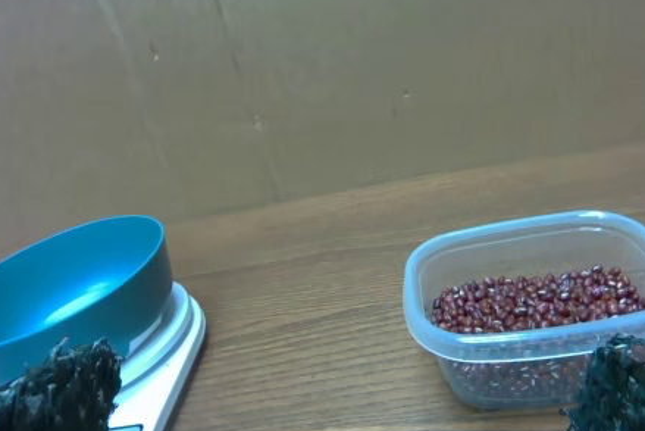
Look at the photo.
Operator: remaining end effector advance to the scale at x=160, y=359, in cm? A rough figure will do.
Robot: 20 cm
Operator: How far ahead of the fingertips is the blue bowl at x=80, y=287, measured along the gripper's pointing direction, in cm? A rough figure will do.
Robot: 29 cm
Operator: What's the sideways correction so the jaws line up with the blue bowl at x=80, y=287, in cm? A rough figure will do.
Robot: left: 25 cm
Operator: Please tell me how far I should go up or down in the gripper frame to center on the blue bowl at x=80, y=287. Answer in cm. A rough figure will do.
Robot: down: 19 cm
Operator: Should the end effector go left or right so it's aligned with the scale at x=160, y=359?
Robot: left
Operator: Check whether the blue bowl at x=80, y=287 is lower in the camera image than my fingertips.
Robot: no
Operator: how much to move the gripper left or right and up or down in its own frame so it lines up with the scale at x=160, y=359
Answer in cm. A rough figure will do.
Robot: left: 15 cm, down: 19 cm
